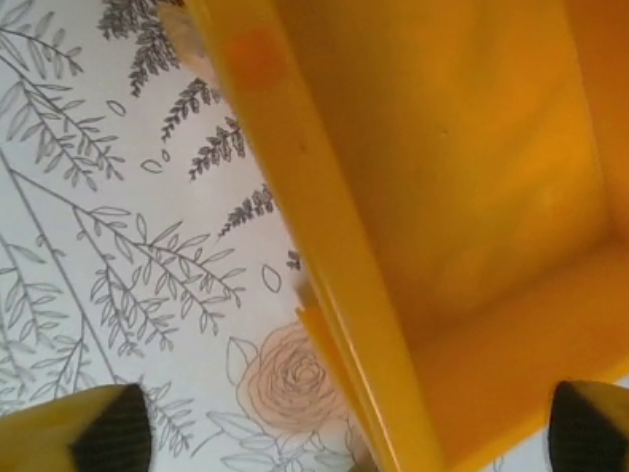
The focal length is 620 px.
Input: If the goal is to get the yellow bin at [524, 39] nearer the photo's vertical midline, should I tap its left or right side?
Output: right
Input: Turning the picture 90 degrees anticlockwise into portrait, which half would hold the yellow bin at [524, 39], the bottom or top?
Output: top
